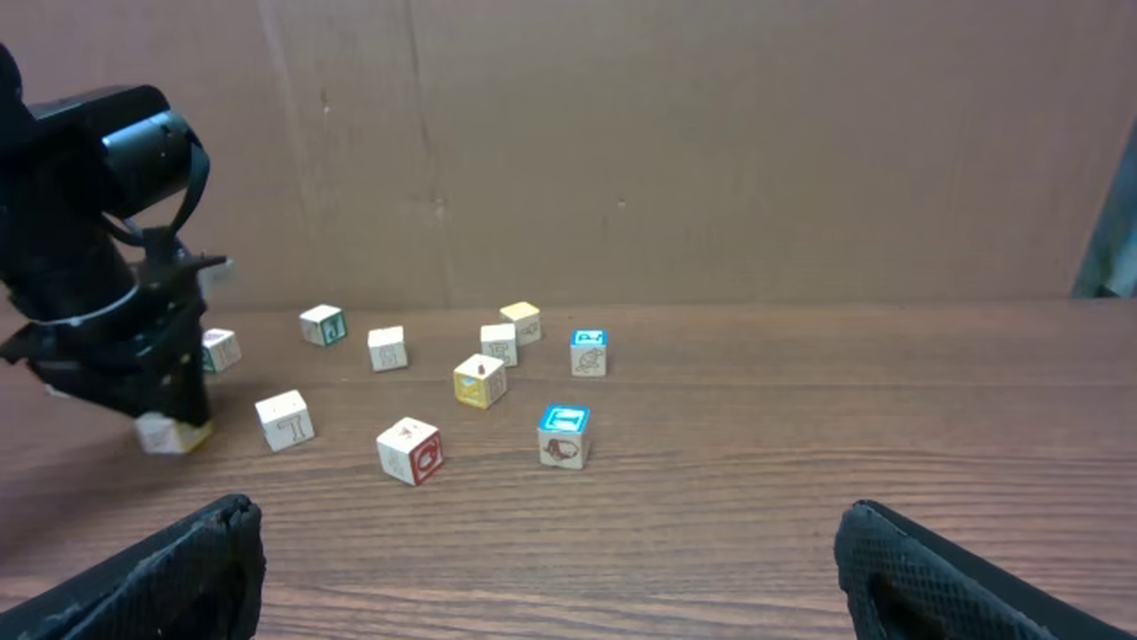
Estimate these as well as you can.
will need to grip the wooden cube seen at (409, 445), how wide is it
0.05 meters
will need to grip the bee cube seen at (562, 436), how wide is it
0.03 meters
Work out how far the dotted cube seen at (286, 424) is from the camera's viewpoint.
0.42 meters
